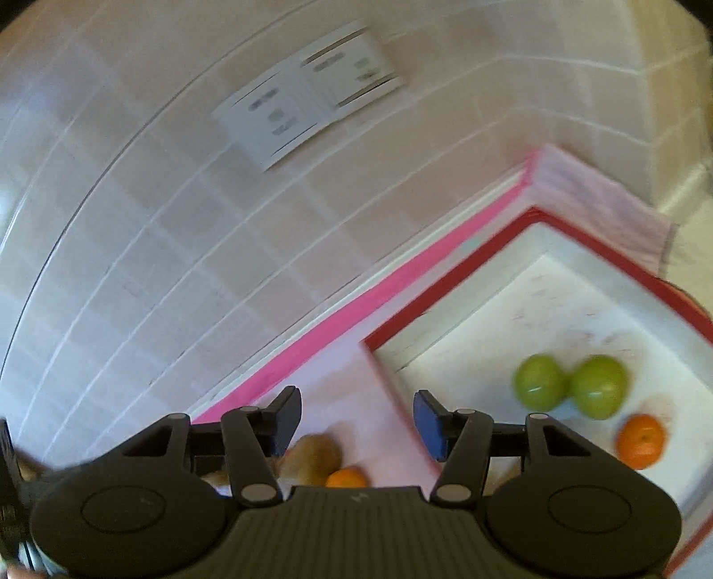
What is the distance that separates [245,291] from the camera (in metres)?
0.386

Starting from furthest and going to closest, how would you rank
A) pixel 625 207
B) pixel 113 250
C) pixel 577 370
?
pixel 113 250
pixel 625 207
pixel 577 370

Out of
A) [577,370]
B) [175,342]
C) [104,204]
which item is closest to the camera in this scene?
[577,370]

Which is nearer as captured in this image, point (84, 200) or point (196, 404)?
point (84, 200)

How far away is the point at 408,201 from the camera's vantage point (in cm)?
38.0

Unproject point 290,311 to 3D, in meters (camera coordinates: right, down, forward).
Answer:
(-0.085, -0.005, 0.424)

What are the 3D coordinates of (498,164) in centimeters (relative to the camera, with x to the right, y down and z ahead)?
(18.6, -19.8, 37.9)

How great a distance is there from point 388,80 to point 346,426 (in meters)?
0.364

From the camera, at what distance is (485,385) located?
284mm

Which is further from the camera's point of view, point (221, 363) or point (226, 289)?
point (221, 363)

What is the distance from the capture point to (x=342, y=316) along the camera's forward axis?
1.361 feet

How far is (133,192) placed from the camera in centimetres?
27.4

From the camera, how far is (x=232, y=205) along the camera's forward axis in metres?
0.321

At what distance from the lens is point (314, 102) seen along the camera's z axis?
0.908ft

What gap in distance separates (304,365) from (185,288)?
17.7cm

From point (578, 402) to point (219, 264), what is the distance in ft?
1.229

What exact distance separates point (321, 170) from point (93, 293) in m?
0.311

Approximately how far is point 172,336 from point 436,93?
1.426 ft

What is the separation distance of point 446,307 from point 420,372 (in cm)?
7.0

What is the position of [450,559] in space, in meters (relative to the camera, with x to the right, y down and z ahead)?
(0.014, 0.037, 0.039)

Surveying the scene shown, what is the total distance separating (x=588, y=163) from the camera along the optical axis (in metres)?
0.299

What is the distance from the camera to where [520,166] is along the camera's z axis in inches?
15.19

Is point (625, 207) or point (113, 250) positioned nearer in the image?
point (625, 207)
